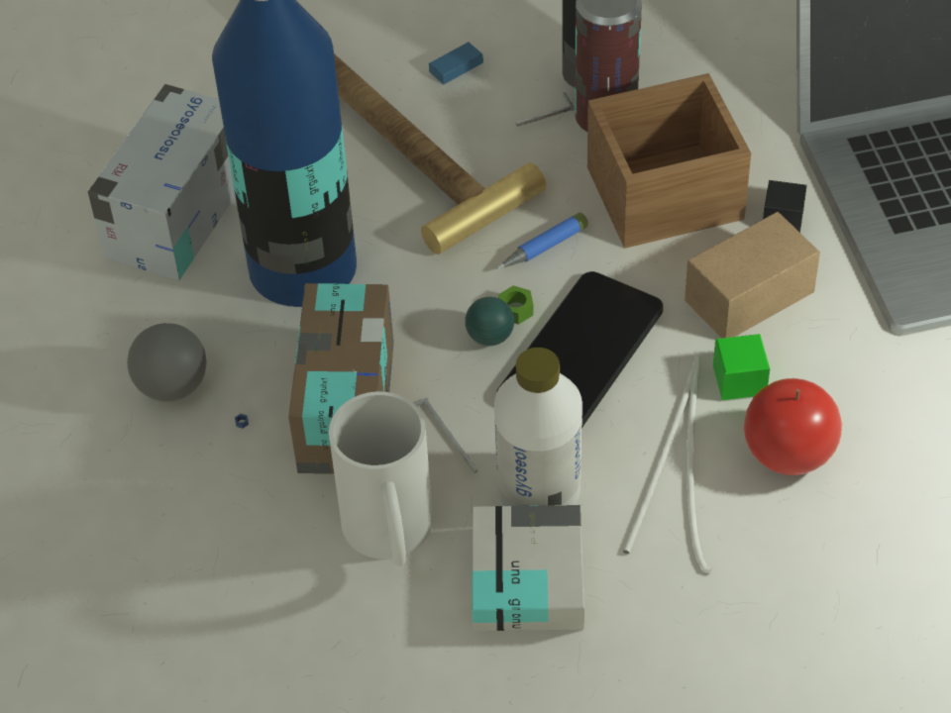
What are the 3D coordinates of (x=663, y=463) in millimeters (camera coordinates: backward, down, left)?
(-1568, 80, -139)

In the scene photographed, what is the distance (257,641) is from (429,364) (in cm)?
27.4

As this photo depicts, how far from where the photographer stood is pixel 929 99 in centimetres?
177.8

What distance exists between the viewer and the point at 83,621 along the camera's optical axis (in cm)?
150.1

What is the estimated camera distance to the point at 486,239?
1720 mm

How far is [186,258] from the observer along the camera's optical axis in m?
1.701

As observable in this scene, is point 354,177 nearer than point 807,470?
No

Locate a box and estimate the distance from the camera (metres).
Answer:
[164,184], 1.659 metres

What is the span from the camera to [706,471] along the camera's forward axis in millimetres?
1567

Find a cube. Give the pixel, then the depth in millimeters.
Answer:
[786, 201], 1694 millimeters

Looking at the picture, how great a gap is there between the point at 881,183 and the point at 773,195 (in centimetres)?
9.9

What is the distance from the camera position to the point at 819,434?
151.8cm

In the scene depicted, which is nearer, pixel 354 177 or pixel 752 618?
pixel 752 618

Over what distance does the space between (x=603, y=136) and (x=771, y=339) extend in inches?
8.30

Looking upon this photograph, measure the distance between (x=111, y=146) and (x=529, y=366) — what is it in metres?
0.529

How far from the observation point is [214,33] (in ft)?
6.187

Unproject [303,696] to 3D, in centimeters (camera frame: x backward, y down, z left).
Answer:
(-145.7, 23.5, 11.9)

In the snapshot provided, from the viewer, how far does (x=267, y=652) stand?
148.0 centimetres

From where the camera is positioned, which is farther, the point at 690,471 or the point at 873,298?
the point at 873,298
